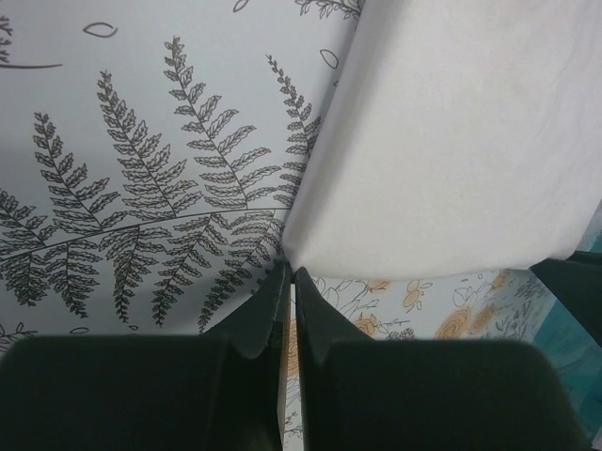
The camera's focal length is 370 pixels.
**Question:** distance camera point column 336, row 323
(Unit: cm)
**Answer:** 8.6

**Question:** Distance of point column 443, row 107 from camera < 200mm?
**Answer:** yes

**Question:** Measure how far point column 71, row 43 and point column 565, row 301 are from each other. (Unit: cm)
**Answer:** 30.2

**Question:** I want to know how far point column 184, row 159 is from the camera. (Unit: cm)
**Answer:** 11.0

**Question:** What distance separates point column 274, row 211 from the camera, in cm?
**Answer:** 13.5

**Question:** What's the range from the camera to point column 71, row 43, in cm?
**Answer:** 8.4

